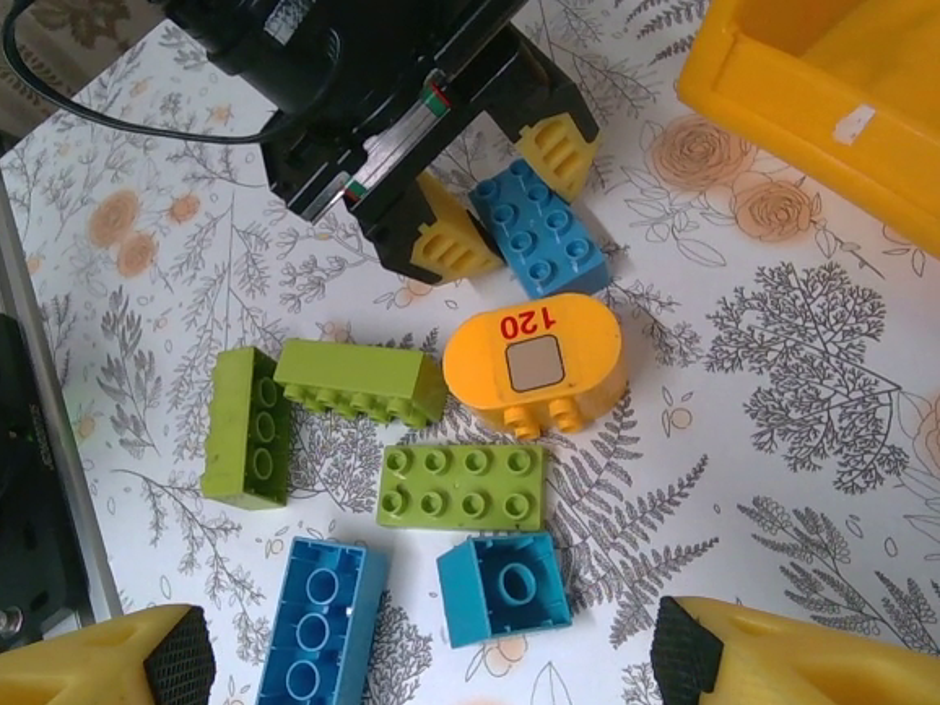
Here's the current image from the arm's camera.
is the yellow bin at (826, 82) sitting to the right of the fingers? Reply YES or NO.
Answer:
YES
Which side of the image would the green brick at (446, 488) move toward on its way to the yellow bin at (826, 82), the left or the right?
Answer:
right
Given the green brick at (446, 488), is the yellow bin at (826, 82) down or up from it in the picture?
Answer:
up
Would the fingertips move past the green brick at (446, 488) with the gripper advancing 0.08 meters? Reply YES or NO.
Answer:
NO
